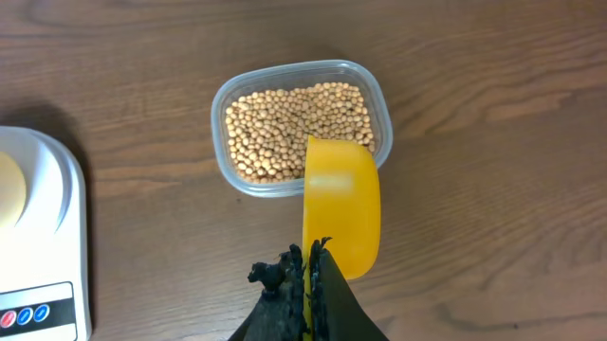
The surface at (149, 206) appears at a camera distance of 12.7 in.
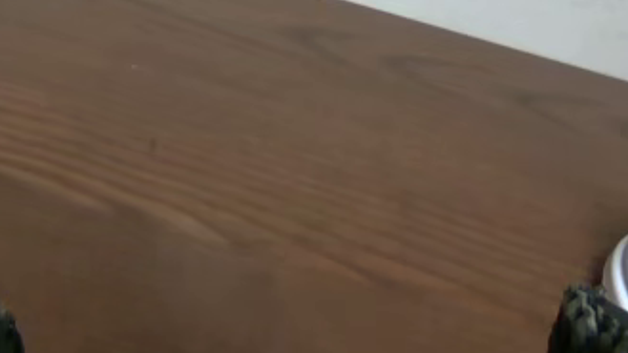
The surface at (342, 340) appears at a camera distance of 11.5 in.
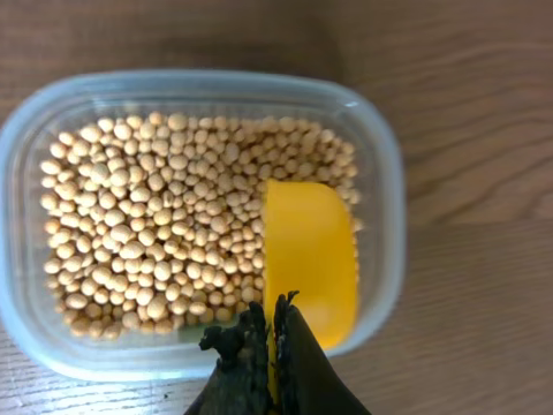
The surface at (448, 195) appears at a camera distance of 10.0 in.
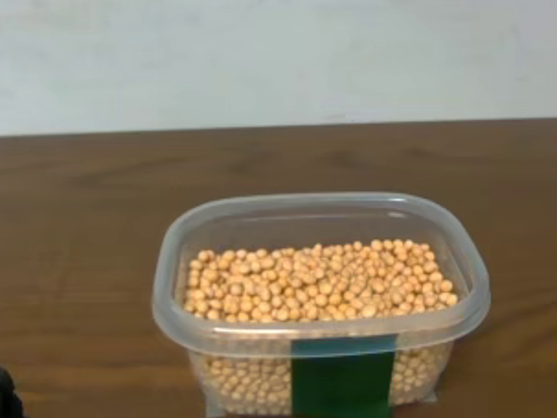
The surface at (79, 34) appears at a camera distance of 22.0 in.
